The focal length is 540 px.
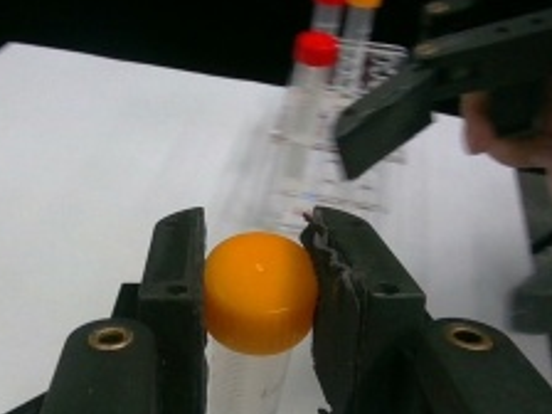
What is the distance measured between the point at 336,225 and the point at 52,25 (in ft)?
4.251

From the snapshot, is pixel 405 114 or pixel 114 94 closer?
pixel 405 114

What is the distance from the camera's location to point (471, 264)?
36.4 centimetres

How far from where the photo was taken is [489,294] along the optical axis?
34.4cm

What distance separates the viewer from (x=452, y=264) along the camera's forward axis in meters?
0.362

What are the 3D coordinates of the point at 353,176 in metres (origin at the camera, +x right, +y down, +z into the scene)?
(0.027, -0.011, 0.201)

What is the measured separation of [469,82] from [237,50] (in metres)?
0.889

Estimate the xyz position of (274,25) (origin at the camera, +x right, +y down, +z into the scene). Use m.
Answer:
(-0.006, -0.322, 0.980)

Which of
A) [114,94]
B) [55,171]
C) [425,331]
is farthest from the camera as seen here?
[114,94]

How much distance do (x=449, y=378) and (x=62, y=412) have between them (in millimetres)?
44

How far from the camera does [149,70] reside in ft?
1.754

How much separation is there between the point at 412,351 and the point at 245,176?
34.3 centimetres

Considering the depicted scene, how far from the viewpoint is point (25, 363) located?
261 mm

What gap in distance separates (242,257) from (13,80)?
49.5cm

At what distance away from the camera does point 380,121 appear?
19.1 centimetres

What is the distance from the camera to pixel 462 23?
206 millimetres

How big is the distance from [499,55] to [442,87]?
1.9 cm

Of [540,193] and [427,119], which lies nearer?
[427,119]

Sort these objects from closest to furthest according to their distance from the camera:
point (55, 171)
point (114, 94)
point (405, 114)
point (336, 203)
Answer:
point (405, 114)
point (336, 203)
point (55, 171)
point (114, 94)

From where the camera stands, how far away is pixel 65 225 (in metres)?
0.346

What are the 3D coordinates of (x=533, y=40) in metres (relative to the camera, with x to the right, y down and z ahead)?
(0.081, -0.053, 0.186)

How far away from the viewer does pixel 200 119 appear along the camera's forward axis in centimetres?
46.9

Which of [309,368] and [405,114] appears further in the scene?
[309,368]
